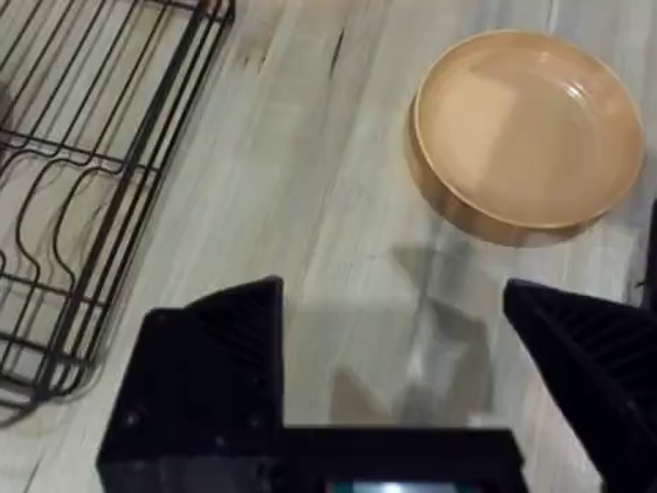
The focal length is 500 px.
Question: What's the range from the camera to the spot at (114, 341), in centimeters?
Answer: 35.2 centimeters

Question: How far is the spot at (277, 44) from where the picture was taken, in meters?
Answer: 0.447 meters

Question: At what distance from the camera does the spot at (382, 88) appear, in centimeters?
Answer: 43.8 centimeters

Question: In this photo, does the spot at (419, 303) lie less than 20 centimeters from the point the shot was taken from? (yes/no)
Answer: no

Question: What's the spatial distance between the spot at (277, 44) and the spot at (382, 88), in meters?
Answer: 0.103 meters

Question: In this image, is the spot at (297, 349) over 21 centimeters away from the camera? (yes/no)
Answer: yes

